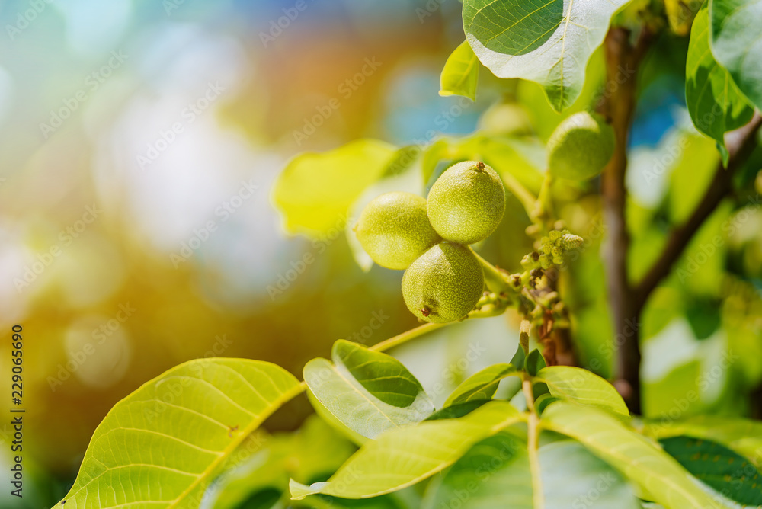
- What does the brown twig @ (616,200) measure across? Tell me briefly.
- The estimated width of the brown twig @ (616,200) is 1.4 centimetres.
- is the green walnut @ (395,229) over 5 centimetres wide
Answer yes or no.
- no
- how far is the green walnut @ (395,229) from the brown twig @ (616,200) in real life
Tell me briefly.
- The estimated distance from the green walnut @ (395,229) to the brown twig @ (616,200) is 20.0 centimetres.
